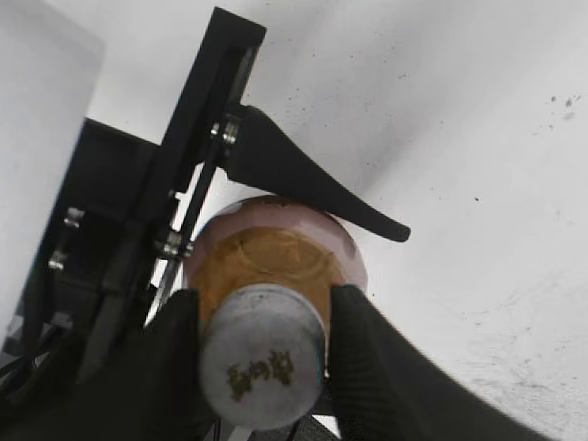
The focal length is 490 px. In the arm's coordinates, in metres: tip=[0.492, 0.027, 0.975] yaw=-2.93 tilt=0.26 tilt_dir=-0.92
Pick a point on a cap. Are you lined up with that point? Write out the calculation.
Cap: at (263, 369)
Spot straight below the gripper: (265, 324)
Gap right in the image ≈ 0.001 m
Gap up in the image ≈ -0.003 m
Image right, in the arm's axes = (cos(yaw), sin(yaw)) = (cos(-2.93), sin(-2.93)) = (-0.978, -0.210)
Image up, in the arm's axes = (-sin(yaw), cos(yaw)) = (0.210, -0.978)
Move = gap right · image right + gap up · image up = 0.001 · (-0.978, -0.210) + (-0.003) · (0.210, -0.978) = (-0.002, 0.003) m
New position = tip + move = (0.492, 0.027) + (-0.002, 0.003) = (0.490, 0.030) m
Distance to move = √((-0.002)² + 0.003²) = 0.004 m
Lined up (within 0.02 m)? 0.004 < 0.02, so yes
